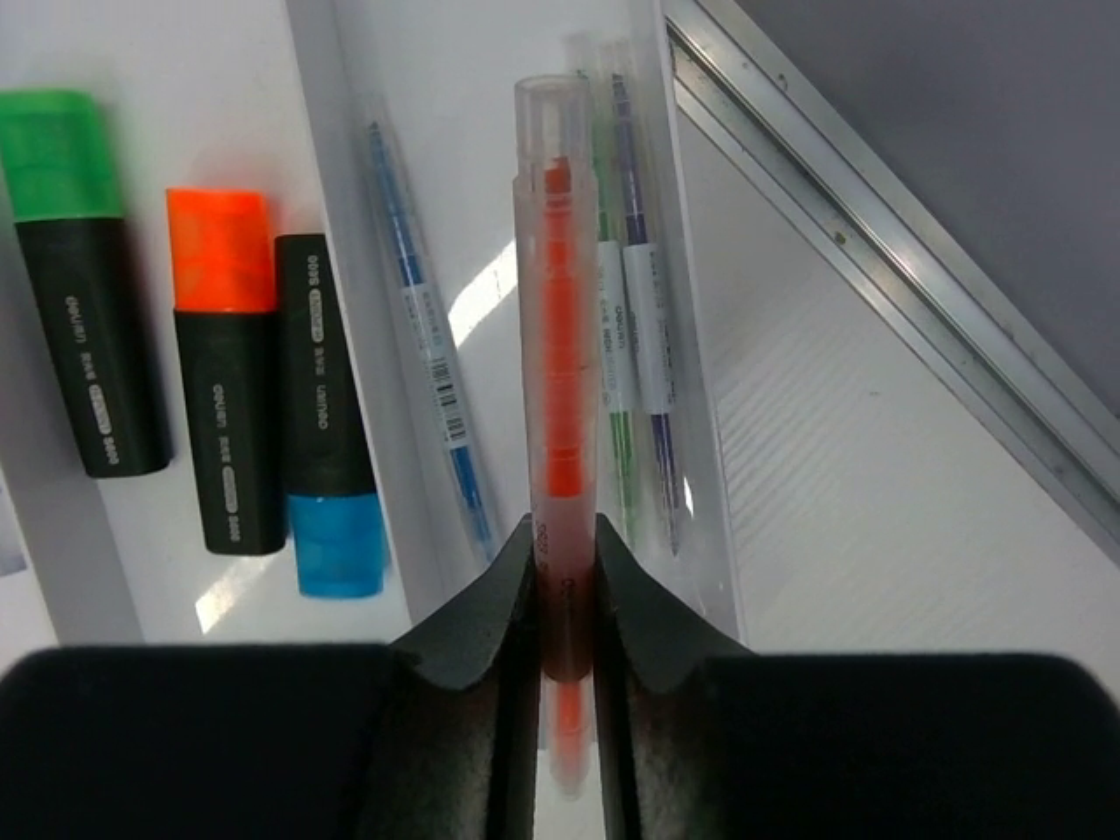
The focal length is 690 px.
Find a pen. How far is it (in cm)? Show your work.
Pixel: (648, 289)
Endpoints: (618, 71), (677, 514)
Span in the image = sqrt((677 - 618)^2 + (514 - 71)^2) = 447 px
Physical span: about 12.7 cm
Distance = focal length * physical span / span in the image = 690 * 12.7 / 447 = 19.6 cm
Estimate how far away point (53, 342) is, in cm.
18.9
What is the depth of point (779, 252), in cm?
20.2
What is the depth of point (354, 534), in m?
0.202
